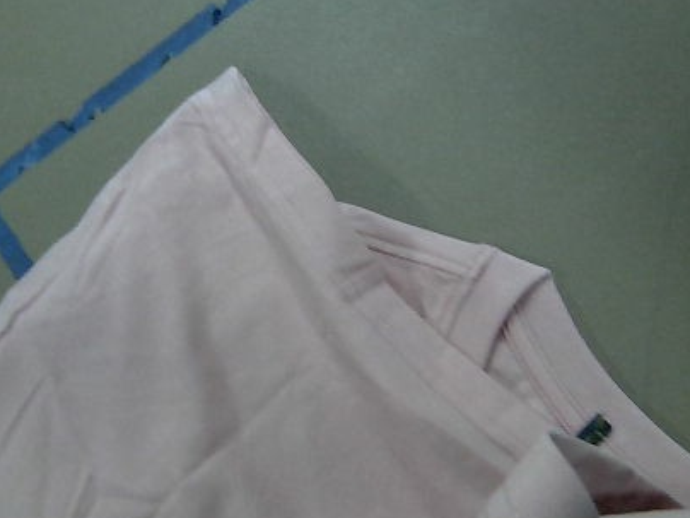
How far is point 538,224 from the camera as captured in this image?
0.296 metres

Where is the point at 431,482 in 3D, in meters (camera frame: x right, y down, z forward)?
(0.031, 0.080, 0.279)

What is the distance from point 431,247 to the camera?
30.1cm

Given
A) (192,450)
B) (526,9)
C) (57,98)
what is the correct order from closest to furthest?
(192,450)
(526,9)
(57,98)

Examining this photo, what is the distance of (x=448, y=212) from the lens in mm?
303

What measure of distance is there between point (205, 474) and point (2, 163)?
0.156 metres

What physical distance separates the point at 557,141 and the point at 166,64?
0.535ft

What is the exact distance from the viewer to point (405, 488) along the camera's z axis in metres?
0.280

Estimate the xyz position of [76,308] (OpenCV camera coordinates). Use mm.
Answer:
(-104, 19, 312)

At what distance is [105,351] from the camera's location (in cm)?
30.7

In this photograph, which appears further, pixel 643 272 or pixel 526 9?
pixel 526 9

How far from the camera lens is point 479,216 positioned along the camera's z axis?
0.300 meters

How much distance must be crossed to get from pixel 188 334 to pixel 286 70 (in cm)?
11.4

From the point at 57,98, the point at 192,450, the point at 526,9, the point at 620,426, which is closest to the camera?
the point at 620,426

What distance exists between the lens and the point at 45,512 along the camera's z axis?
29.9cm

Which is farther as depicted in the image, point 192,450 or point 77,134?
point 77,134

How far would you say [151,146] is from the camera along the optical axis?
0.321 m

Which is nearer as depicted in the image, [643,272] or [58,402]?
[643,272]

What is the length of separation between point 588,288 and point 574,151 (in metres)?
0.053

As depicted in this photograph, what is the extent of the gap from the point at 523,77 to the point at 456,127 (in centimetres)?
3.3

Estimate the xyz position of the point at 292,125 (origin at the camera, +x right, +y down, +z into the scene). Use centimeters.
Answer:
(-2.1, -5.4, 32.1)

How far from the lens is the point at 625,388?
277mm

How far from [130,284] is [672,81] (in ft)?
0.733
